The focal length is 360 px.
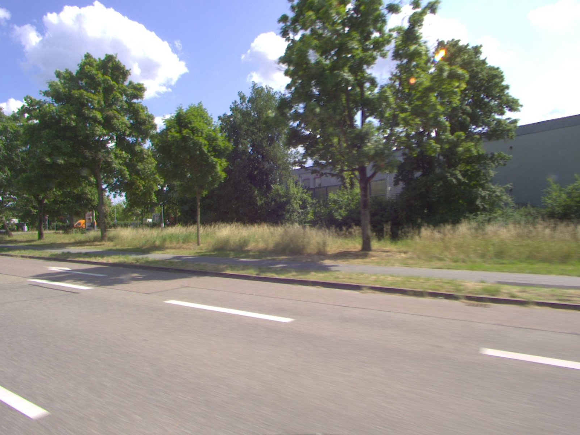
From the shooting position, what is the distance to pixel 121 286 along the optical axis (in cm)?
964

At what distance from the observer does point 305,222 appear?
3157cm

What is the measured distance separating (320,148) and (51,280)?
1064 cm

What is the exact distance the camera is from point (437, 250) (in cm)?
1317

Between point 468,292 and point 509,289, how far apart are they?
0.95m

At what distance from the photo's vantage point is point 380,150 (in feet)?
39.9

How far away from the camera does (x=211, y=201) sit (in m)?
41.5

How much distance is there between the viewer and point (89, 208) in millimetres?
50290

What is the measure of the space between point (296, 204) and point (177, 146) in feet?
66.9

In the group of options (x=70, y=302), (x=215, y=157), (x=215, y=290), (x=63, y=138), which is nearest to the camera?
(x=70, y=302)

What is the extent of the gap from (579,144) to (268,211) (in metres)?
27.7

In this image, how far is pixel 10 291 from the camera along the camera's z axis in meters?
8.89

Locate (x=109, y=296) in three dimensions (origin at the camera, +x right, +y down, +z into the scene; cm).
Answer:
(-408, 171, 819)

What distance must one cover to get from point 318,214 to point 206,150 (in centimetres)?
1417

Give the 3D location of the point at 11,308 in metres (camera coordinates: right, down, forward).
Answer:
(-5.32, 1.68, 6.99)

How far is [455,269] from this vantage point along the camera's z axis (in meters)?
10.9

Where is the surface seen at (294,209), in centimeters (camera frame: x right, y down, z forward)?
(50, -76, 3655)

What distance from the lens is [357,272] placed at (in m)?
11.0

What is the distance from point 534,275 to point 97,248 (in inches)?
887

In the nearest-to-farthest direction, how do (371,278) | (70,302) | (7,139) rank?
(70,302), (371,278), (7,139)

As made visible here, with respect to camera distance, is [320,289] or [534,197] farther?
[534,197]

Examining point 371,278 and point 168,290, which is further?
point 371,278
